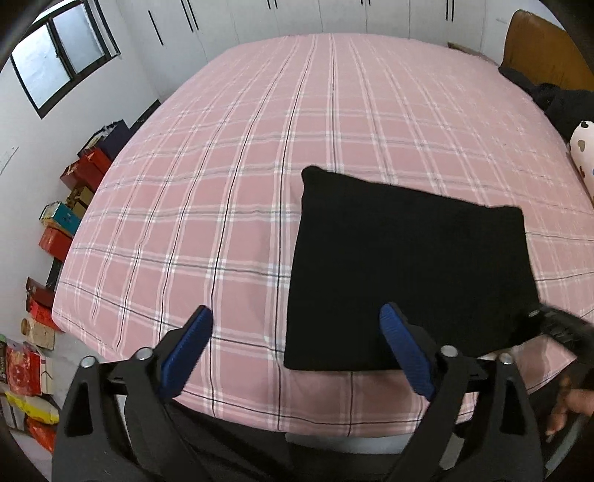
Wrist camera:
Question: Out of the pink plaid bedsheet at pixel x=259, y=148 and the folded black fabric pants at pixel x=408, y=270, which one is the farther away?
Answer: The farther one is the pink plaid bedsheet.

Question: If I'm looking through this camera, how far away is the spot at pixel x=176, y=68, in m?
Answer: Depth: 1.809 metres.

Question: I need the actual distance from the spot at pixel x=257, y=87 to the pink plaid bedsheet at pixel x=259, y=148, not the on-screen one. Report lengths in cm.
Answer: Straight line: 33.9 centimetres.

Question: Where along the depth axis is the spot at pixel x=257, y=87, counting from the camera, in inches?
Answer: Approximately 22.9 inches.

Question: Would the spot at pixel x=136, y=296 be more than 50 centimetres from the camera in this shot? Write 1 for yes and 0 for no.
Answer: 0

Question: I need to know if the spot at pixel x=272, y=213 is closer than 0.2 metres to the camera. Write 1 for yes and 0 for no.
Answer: 0

